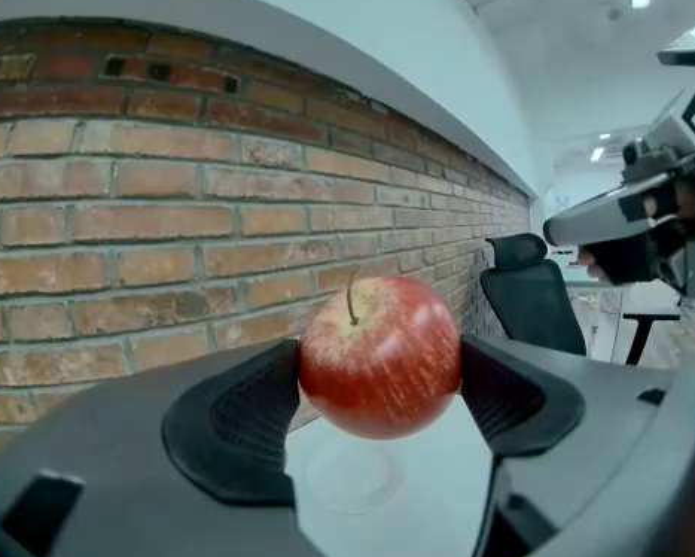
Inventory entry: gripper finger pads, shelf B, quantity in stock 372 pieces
What's the straight distance from the apple located at (x=380, y=356) over to pixel (x=548, y=88) (inches)? 137.6 inches.
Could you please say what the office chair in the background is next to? The office chair is next to the brick wall.
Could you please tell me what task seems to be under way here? The gripper seems to be picking up or moving a piece of fruit.
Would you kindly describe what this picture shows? A gripper with two dark fingers holds a red apple above a white surface, with a brick wall, an office chair and another device in the background.
depth from camera for pixel (x=548, y=88)
(Unit: inches) 55.5 inches.
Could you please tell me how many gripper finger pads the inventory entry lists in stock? 372 pieces
